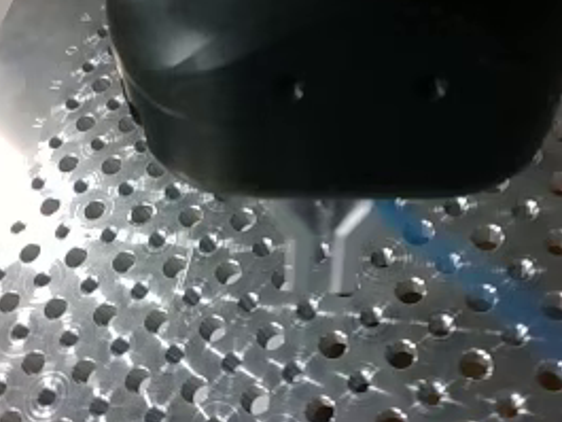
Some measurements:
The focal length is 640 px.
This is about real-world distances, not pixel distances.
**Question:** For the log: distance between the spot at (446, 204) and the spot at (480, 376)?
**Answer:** around 5.6 centimeters

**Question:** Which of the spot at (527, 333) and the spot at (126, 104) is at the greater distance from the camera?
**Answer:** the spot at (126, 104)

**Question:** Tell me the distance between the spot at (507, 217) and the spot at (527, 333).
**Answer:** around 3.8 centimeters

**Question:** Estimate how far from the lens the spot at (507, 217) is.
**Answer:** around 20.0 centimeters

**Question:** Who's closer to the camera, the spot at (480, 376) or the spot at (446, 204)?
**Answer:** the spot at (480, 376)

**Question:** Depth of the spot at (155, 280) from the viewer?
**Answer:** around 22.0 centimeters

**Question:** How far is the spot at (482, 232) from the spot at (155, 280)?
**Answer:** around 10.8 centimeters

